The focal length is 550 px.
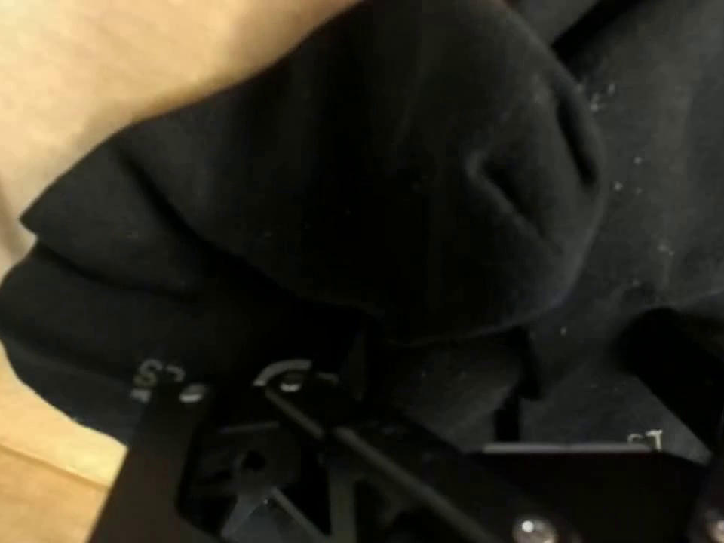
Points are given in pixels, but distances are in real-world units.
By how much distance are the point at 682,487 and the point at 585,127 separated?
7.0cm

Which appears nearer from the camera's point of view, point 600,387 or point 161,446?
point 161,446

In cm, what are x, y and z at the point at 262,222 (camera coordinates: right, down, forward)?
(-2.3, -1.1, 13.1)

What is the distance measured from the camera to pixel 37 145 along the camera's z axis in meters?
0.145

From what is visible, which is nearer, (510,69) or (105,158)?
(510,69)

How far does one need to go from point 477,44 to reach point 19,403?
167mm

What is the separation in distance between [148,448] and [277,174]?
0.064m

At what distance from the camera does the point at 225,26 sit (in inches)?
5.13

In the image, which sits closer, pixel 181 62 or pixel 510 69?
pixel 510 69

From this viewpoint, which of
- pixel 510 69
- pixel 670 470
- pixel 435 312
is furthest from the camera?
pixel 435 312

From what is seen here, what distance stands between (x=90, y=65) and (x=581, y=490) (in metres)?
0.139

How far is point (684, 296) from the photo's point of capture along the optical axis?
0.134 m

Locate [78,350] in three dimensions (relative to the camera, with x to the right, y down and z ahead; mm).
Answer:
(-66, 18, 135)

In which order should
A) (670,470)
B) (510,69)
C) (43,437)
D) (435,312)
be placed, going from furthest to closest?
1. (43,437)
2. (435,312)
3. (510,69)
4. (670,470)

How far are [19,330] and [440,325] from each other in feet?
0.318

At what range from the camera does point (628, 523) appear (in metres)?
0.078

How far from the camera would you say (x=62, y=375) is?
0.137m

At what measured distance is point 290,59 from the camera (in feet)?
0.402

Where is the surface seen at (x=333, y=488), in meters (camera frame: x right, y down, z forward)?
(-0.005, 0.038, 0.097)

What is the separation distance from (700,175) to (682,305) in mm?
33

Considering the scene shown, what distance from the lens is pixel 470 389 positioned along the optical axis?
136 mm

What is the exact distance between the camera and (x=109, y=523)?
0.266 feet

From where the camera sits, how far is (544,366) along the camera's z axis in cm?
13.7
